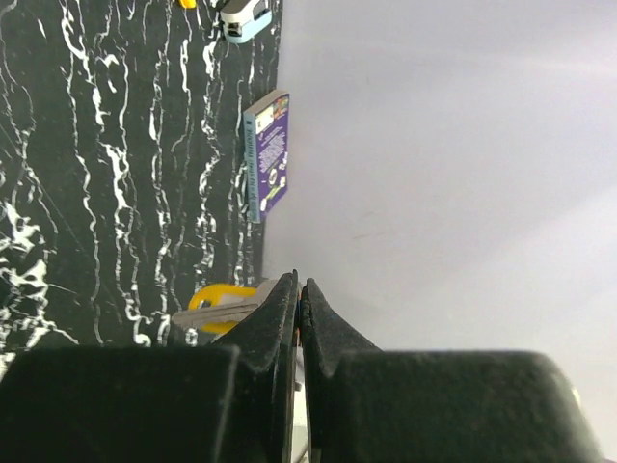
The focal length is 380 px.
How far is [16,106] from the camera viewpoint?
24.3 cm

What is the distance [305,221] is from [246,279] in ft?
0.562

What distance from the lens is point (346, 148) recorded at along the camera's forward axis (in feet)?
2.344

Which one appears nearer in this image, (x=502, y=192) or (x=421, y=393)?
(x=421, y=393)

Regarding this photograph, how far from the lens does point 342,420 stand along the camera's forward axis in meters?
0.034

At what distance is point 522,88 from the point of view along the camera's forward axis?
60.5 centimetres

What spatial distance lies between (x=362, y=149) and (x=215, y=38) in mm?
347

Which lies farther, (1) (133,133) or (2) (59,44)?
(1) (133,133)

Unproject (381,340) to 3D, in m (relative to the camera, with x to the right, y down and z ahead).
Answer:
(0.176, 0.237, 0.836)

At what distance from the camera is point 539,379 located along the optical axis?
0.032 m

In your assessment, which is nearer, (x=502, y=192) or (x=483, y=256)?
(x=502, y=192)

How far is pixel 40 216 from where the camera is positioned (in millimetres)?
276

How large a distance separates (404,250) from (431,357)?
0.743 m

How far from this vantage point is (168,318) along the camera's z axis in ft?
1.575

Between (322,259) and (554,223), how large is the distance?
1.420 ft

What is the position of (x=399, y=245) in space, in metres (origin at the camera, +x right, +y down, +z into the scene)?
(0.194, 0.023, 0.750)

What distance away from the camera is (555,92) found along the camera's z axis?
0.594 m

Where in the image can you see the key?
(221, 309)
